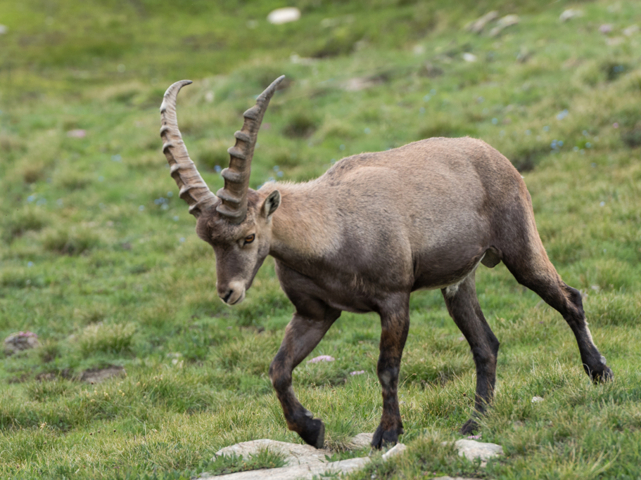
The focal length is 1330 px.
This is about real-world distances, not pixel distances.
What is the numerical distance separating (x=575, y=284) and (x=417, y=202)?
6373mm

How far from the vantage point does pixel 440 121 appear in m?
27.8

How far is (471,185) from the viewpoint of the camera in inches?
475

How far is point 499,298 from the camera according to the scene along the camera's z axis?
58.2 feet

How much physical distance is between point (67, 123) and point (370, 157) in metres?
27.0

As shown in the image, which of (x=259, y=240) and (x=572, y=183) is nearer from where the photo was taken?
(x=259, y=240)

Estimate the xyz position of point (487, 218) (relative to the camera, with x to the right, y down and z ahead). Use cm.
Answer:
(151, -20, 1209)

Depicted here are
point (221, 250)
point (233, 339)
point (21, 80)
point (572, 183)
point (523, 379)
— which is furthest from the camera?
point (21, 80)

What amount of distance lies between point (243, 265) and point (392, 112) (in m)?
21.2

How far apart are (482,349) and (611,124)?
13.1 m

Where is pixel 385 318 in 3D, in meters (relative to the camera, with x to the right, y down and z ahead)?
(0.53, 0.63, 10.84)

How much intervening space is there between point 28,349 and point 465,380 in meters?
7.11

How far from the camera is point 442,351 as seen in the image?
1561 centimetres

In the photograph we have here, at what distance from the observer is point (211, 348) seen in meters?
17.2

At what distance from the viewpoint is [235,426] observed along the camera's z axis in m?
12.0

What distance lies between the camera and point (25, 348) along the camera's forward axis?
59.9 feet

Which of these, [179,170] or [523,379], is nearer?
[179,170]

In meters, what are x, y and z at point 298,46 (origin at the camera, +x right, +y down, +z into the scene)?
(-0.99, -8.78, 60.35)

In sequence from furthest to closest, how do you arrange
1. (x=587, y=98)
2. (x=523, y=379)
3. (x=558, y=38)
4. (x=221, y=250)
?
(x=558, y=38), (x=587, y=98), (x=523, y=379), (x=221, y=250)

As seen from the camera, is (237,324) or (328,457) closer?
(328,457)

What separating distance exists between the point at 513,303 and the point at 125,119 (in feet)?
78.5

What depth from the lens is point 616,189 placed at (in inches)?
831

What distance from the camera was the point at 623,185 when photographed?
21080 millimetres
